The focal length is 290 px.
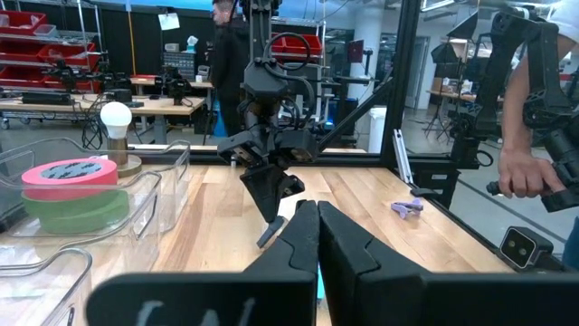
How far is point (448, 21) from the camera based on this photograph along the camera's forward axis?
4.412 meters

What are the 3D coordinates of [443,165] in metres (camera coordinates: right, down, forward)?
(0.426, -0.001, 0.818)

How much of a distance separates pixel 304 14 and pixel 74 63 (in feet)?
9.879

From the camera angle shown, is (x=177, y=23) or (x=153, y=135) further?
(x=177, y=23)

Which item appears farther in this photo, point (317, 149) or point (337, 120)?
point (337, 120)

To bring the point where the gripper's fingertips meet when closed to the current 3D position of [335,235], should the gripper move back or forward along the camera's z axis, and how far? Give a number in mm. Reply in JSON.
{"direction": "back", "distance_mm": 32}

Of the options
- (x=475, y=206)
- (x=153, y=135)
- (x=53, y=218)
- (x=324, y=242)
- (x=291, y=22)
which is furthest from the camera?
(x=291, y=22)

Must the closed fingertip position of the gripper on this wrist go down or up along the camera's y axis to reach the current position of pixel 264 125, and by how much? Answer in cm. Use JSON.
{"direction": "up", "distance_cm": 8.1}

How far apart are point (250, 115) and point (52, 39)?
172.11 inches

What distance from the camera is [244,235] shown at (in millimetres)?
446

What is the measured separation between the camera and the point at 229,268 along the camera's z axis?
1.219ft

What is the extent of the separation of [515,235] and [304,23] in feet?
13.918

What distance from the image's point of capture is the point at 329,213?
92mm

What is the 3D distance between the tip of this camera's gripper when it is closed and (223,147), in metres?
0.298

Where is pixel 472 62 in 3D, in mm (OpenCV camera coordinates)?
(2660, -1509, 4270)

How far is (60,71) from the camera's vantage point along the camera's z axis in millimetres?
2151

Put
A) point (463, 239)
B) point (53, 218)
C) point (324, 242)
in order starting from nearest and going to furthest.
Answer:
point (324, 242) → point (53, 218) → point (463, 239)

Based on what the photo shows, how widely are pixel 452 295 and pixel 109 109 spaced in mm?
707

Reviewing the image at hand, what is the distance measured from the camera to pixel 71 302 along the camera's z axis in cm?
30.2

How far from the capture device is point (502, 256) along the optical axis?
1.380 feet

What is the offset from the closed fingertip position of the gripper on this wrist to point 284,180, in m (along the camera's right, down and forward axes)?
(-0.022, 0.004, 0.340)

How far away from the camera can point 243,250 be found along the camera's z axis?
41.0 cm

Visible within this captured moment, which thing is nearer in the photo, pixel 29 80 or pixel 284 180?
pixel 284 180

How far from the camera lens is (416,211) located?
53.6cm

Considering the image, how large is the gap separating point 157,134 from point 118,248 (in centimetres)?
184.5

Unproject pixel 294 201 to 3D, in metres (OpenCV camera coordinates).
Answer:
(0.005, 0.069, 0.564)

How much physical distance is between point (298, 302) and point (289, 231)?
4.5 centimetres
